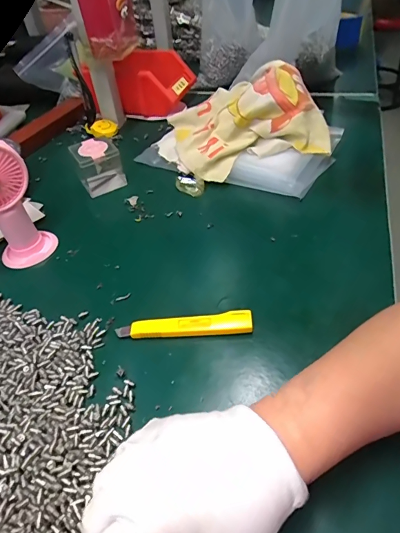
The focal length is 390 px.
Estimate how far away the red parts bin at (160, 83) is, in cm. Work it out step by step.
Edge pixels: (115, 78), (196, 78)
True span parallel to the image plane ~ 14.7 cm
Span in pixels = 196 - 115 = 81 px
Distance from the camera = focal length * true span / span in pixels = 390 * 14.7 / 81 = 70.8 cm
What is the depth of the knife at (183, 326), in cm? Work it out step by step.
Edge pixels: (115, 331), (253, 321)
True span parallel to the image plane ~ 13.0 cm
Span in pixels = sqrt((253 - 115)**2 + (331 - 321)**2) = 138 px
Distance from the camera = focal length * true span / span in pixels = 390 * 13.0 / 138 = 36.7 cm
